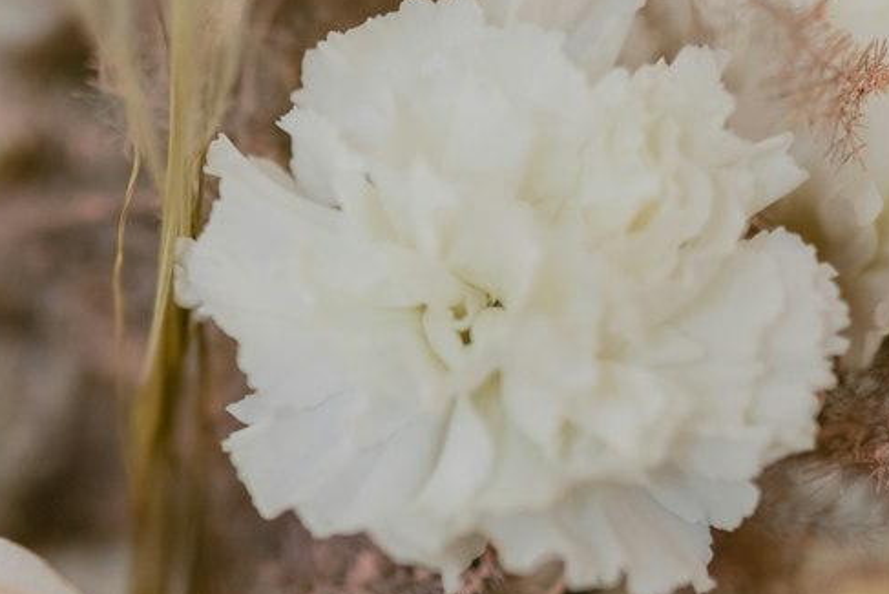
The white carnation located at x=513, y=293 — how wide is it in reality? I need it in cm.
Approximately 6.9 centimetres.
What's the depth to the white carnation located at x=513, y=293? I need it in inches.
Estimated at 8.1 inches.
